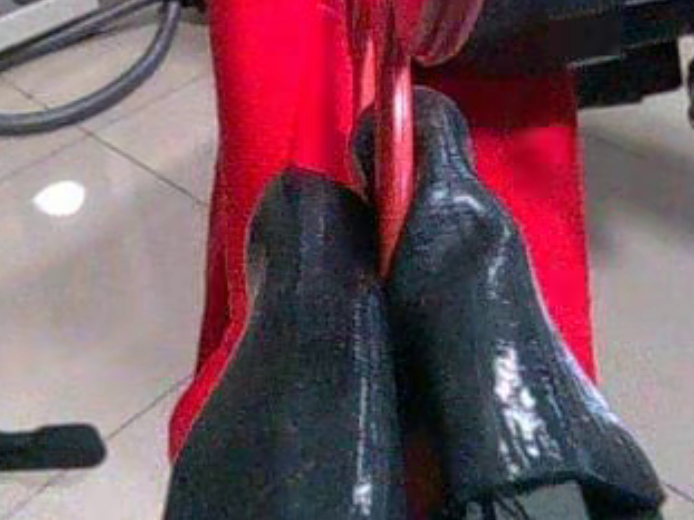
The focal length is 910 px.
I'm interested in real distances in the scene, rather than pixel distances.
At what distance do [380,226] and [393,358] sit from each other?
15mm

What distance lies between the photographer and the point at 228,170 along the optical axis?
0.457 feet

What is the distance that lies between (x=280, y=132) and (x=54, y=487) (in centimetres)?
94.9

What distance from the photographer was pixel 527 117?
0.173m

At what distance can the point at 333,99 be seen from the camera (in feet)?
0.469

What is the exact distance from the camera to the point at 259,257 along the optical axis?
82mm

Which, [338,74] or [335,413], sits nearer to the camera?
[335,413]

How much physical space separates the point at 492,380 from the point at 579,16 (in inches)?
4.83

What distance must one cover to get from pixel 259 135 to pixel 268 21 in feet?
0.065

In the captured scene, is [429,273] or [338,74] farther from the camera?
[338,74]

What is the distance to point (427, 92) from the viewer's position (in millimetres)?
94

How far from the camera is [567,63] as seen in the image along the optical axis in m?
0.173

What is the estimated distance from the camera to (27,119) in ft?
4.810

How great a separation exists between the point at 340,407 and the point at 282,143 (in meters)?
0.079

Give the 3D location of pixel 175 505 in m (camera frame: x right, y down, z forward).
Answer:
(-0.012, 0.017, 0.066)

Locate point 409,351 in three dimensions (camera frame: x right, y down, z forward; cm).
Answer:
(0.5, 0.7, 7.0)

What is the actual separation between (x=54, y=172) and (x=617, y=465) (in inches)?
55.94

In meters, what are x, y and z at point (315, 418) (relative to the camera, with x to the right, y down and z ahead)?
(-0.002, 0.010, 0.062)

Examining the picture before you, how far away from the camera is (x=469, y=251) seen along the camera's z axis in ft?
0.236

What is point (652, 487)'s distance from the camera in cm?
6.4
